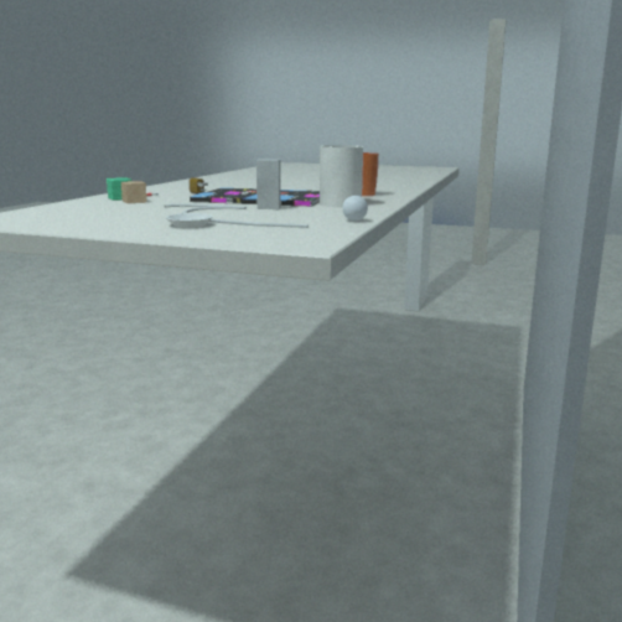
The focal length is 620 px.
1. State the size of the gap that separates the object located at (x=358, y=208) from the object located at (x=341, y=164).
135 millimeters.
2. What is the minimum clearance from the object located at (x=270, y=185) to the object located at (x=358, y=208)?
153 millimeters.
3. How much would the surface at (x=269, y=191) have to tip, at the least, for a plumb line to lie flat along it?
0°.
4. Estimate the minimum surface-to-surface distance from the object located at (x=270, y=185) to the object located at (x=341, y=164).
82 millimeters.
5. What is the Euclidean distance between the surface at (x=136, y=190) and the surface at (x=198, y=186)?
166 millimeters.
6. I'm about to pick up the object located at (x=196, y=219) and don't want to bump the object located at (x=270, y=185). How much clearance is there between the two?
158 millimeters.
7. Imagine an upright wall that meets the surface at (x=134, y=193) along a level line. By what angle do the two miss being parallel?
0°.
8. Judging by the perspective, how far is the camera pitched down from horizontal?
17°.
